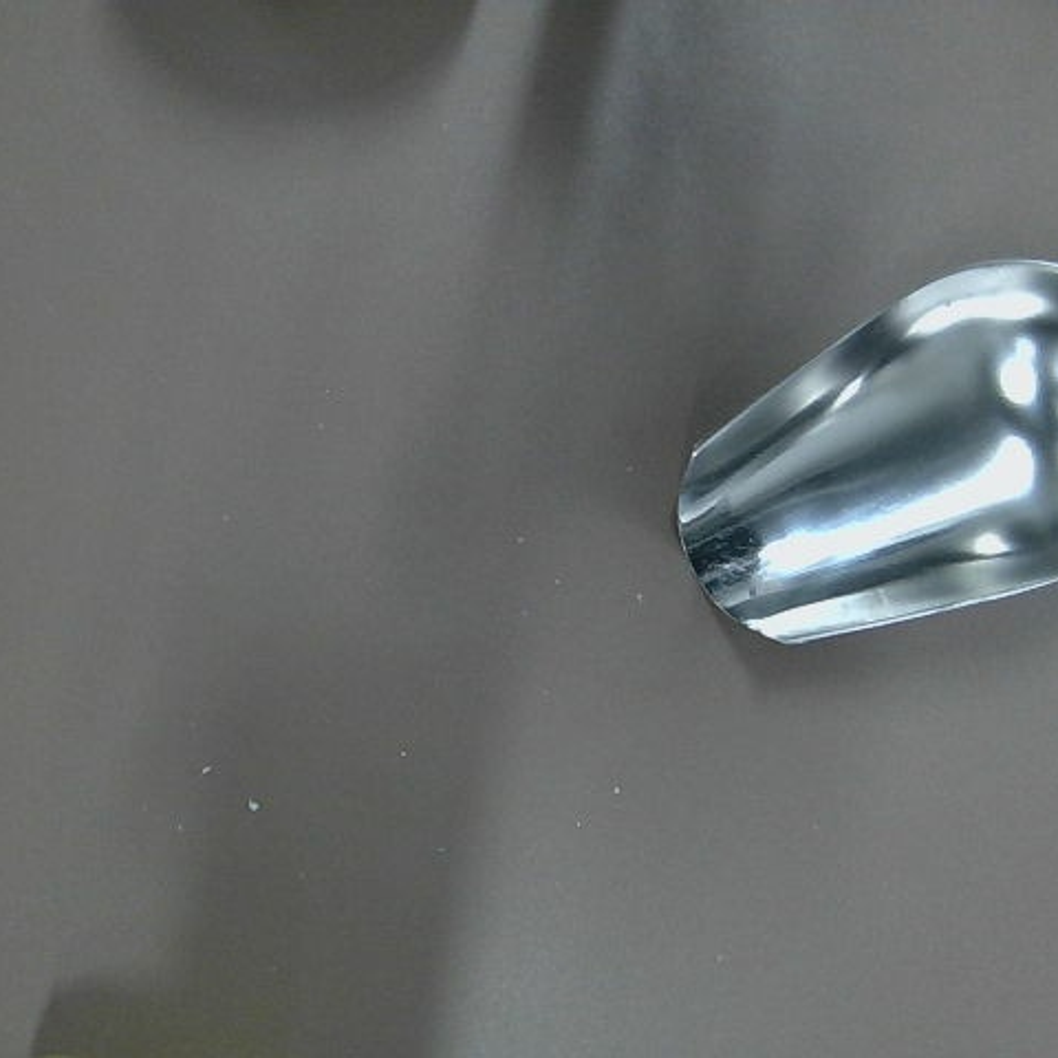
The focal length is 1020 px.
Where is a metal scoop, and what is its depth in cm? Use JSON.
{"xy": [977, 446], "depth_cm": 31.6}
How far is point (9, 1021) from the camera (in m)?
0.325
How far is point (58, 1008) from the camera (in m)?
0.325
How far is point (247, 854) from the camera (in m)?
0.329
